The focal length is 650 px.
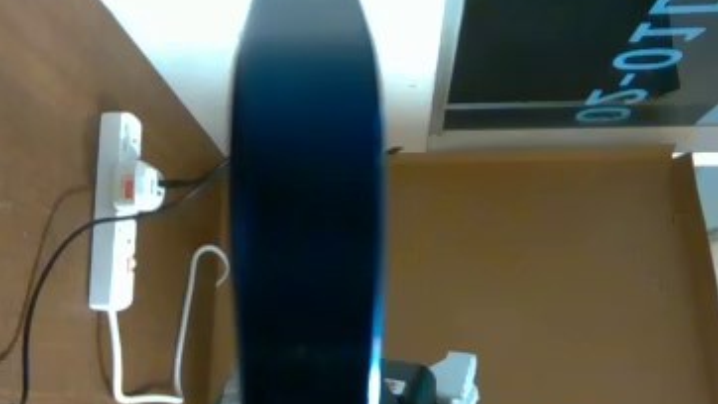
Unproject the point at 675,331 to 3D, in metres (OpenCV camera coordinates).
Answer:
(0.462, 0.188, 0.998)

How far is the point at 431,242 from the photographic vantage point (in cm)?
105.8

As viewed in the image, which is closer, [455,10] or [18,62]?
[18,62]

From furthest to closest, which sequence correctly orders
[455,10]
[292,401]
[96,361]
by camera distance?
[455,10] > [96,361] > [292,401]

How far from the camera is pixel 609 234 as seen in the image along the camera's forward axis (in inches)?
41.08

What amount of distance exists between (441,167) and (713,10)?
1.527 feet

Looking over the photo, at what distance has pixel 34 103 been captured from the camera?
1.705 ft

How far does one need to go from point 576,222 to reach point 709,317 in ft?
0.741

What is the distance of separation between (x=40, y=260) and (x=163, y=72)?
0.338 meters

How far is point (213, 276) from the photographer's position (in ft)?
3.361

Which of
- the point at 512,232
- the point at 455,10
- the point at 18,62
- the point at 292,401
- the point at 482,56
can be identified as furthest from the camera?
the point at 512,232

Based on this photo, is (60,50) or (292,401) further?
(60,50)

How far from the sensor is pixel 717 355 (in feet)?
3.232

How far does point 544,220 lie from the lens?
1056 mm

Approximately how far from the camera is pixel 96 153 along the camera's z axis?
63.1 centimetres

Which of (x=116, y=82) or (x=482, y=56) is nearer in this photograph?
(x=116, y=82)

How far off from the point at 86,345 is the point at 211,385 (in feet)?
1.414

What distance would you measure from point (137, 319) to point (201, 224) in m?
0.251

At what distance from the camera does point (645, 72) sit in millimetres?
901

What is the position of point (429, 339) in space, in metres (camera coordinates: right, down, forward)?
(0.105, 0.208, 1.015)

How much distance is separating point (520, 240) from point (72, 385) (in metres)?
0.699

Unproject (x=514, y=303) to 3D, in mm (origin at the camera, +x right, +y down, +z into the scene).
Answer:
(236, 155, 1024)

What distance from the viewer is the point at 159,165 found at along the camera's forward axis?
0.800 meters
